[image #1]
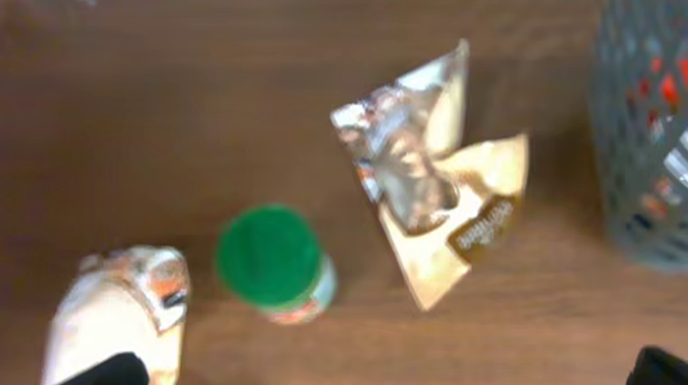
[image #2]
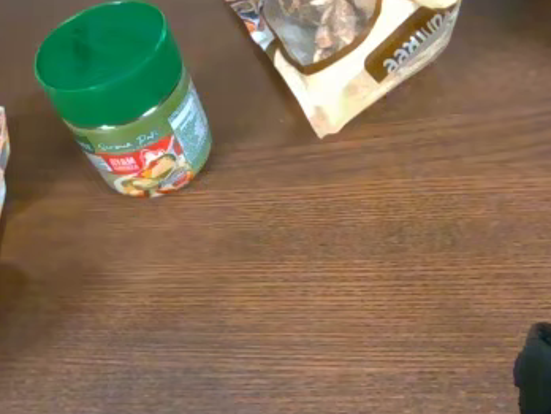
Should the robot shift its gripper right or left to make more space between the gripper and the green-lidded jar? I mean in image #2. right
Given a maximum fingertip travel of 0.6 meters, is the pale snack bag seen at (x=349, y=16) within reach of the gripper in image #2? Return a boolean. True
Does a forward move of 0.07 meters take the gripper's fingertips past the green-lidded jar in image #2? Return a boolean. False
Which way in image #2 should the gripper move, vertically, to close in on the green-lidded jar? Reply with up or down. up
